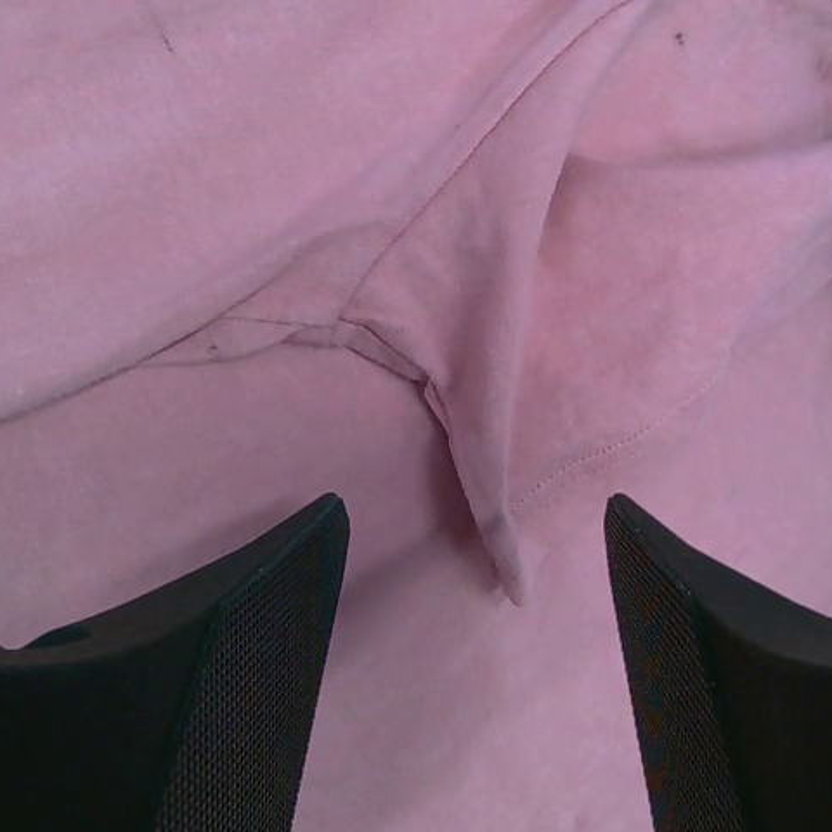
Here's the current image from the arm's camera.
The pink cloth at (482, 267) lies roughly 2.4in from the fingertips.
